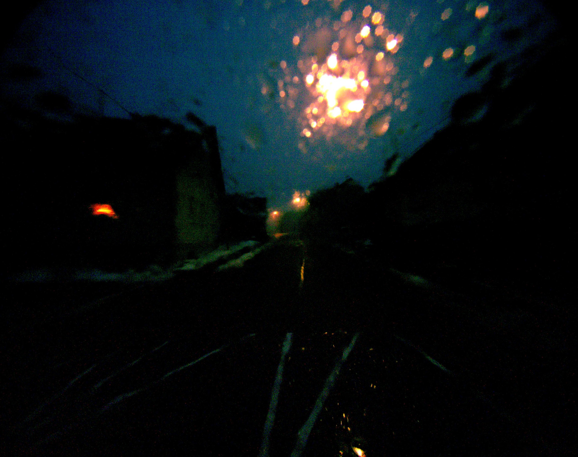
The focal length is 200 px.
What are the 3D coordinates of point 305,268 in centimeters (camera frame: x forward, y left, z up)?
(861, -67, -160)

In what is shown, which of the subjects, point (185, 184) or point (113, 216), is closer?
point (113, 216)

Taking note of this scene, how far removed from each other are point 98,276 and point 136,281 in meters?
1.39

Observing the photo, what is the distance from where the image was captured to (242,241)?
20.8 metres

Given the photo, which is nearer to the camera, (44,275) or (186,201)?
(44,275)

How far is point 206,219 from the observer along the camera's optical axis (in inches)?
560

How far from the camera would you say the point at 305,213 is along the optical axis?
5130cm

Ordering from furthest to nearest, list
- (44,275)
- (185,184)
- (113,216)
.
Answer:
(185,184) → (113,216) → (44,275)

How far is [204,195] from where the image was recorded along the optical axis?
13664 millimetres

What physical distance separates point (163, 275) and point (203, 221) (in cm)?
643

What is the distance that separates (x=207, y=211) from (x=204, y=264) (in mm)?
5966

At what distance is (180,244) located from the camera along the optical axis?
9.56 meters

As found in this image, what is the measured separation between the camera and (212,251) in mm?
14981

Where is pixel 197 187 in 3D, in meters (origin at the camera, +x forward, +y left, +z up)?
(12.10, 5.52, 2.55)

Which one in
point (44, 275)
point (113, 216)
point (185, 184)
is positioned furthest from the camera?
point (185, 184)

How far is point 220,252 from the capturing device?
14066mm

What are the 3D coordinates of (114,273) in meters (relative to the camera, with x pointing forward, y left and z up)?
(8.04, 6.95, -1.69)

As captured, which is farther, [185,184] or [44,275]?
[185,184]

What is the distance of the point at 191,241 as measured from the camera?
1111 cm

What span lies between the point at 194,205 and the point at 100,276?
5879mm

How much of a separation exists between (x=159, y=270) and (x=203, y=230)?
538cm

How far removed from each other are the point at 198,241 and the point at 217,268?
403cm

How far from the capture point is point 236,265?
9.18 m
